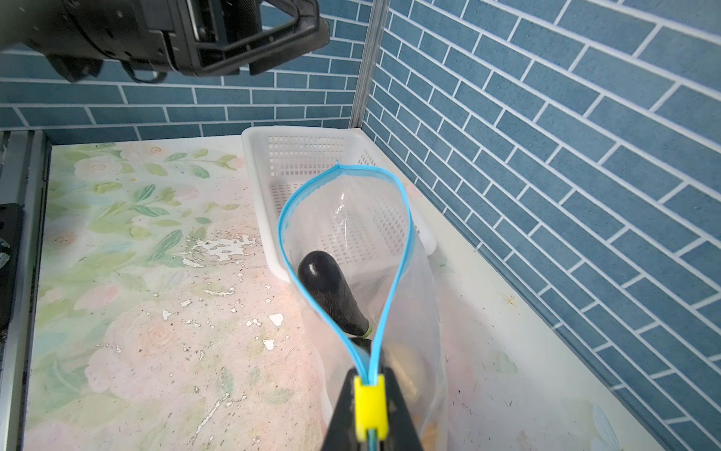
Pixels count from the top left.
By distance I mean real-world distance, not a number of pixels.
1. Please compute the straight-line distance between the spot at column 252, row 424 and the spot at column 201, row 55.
They're about 33cm apart.
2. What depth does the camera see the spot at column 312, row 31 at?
The spot at column 312, row 31 sits about 16cm away.
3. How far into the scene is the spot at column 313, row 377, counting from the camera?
Roughly 34cm from the viewpoint.
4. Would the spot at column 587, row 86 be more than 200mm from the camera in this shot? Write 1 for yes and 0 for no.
1
